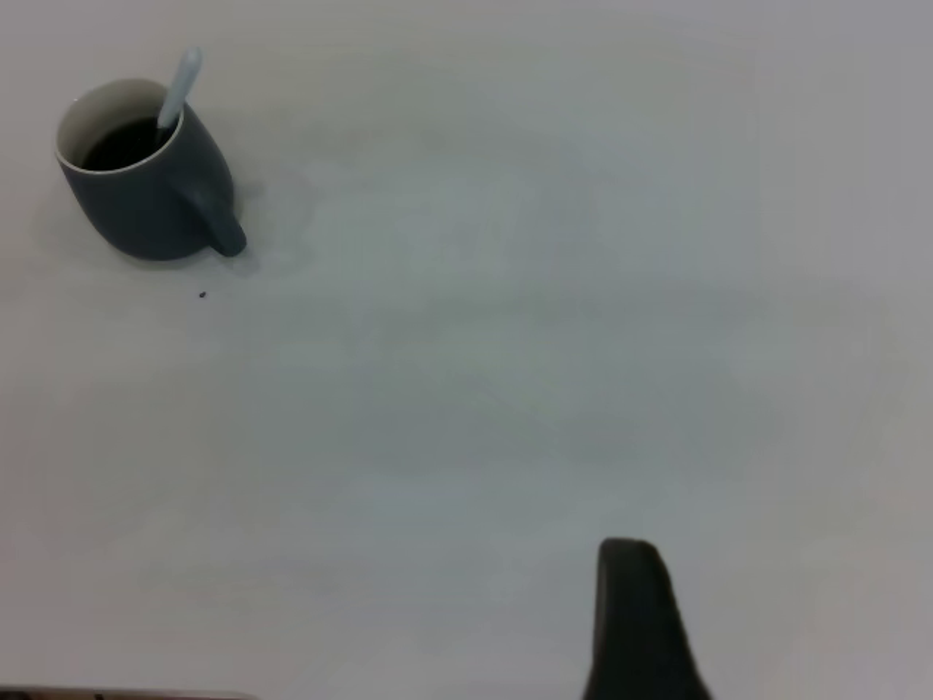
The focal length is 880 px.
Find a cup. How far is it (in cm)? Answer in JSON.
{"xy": [147, 204], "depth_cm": 55.5}
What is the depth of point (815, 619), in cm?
46.1
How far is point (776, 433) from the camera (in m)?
0.512
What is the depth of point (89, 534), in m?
0.509
